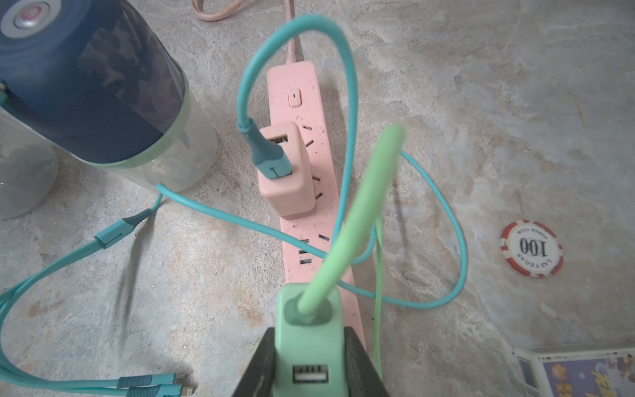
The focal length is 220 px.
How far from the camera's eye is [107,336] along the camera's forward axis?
0.174m

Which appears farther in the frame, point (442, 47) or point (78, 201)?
point (442, 47)

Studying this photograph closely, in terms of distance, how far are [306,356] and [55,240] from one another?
0.265 m

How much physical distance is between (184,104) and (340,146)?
0.434 ft

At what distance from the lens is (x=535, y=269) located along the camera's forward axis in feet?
0.545

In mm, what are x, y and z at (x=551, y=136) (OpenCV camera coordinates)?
(221, -63, 201)

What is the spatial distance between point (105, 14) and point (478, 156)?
0.276 metres

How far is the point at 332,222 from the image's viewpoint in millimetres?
158

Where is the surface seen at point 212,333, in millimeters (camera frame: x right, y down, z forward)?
(-73, 88, 170)

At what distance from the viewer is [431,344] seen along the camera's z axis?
15.9 centimetres

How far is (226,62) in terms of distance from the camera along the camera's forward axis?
0.831ft

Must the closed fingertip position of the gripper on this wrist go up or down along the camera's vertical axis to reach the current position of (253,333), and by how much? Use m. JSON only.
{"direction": "down", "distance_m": 0.036}

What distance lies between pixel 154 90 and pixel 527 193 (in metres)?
0.289

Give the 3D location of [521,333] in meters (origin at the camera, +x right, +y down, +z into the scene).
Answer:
(0.151, 0.081, 0.156)

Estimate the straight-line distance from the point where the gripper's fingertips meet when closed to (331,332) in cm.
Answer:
2.9

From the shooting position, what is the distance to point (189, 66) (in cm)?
25.5

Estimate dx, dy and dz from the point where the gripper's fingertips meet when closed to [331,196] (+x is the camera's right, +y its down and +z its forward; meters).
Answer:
(0.016, -0.060, 0.068)

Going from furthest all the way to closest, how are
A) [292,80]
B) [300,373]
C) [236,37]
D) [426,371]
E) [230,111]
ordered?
[236,37] → [230,111] → [292,80] → [426,371] → [300,373]

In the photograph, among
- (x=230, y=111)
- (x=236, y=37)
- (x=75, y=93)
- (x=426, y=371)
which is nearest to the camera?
(x=75, y=93)

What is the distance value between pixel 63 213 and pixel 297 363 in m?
0.270

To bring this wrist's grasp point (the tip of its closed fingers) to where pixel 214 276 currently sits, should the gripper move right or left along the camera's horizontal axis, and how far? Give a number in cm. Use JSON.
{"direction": "left", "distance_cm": 7.7}

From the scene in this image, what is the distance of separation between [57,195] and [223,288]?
19.3cm

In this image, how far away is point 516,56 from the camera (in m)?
0.229

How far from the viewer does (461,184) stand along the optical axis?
19.3cm

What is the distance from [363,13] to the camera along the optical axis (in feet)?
0.863

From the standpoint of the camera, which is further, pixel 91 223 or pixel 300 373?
pixel 91 223

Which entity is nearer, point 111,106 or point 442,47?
point 111,106
